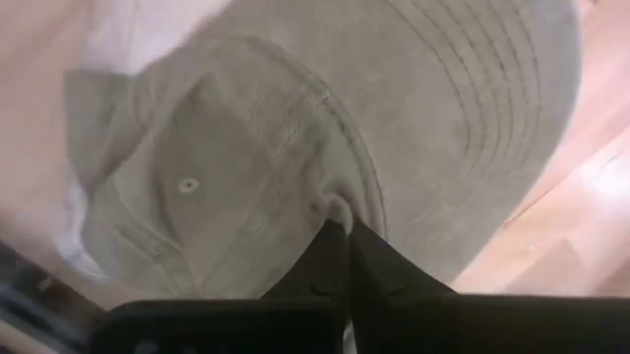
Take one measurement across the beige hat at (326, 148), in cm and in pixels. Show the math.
Real span ≈ 29.6 cm
Edges: (69, 148), (553, 148)
Apparent span = 553 - 69 = 484 px
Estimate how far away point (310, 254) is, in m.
0.08
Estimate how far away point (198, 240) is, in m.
0.17
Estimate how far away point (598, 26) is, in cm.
19.6
